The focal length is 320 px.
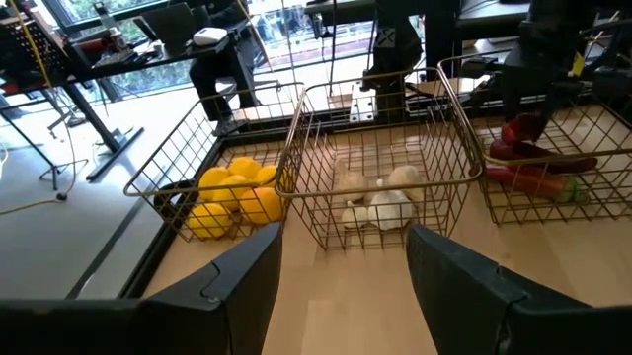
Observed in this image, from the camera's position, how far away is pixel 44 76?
1849mm

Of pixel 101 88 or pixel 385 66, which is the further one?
pixel 101 88

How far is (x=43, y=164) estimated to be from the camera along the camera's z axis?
9.760 feet

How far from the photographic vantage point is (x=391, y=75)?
0.538 meters

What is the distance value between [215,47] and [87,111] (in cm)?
152.1

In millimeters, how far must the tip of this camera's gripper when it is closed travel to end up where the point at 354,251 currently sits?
313

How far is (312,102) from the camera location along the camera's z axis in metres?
0.730

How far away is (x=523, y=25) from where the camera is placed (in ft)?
1.183

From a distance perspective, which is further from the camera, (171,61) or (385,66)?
(171,61)

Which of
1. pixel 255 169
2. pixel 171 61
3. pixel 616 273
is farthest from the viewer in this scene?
pixel 171 61

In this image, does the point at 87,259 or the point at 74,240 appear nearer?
the point at 87,259

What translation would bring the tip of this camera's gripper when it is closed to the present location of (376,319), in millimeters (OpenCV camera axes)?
(51, 128, 229)

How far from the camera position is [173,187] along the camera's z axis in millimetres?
550

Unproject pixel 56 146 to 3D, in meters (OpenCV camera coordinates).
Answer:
(-2.668, -0.348, 3.218)

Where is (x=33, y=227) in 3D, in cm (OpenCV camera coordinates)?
(-201.2, 33.0, 222.6)

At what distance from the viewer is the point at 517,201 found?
41.5 cm

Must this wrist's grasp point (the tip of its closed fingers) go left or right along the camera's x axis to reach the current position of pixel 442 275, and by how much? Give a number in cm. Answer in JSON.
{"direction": "right", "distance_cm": 2.2}

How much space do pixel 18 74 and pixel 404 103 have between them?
2.370 metres

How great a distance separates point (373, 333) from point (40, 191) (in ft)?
10.724

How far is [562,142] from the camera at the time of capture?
0.479 meters

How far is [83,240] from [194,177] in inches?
75.29

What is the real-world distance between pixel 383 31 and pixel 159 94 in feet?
12.903

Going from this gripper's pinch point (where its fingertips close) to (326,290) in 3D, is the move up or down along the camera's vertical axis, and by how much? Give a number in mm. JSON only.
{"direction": "down", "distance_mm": 111}

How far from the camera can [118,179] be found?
2470 millimetres

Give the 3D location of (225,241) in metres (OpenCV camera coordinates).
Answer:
(-0.139, 0.091, 0.477)

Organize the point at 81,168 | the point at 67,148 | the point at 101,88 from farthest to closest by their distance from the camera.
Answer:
1. the point at 101,88
2. the point at 67,148
3. the point at 81,168

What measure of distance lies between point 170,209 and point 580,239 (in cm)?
56.2
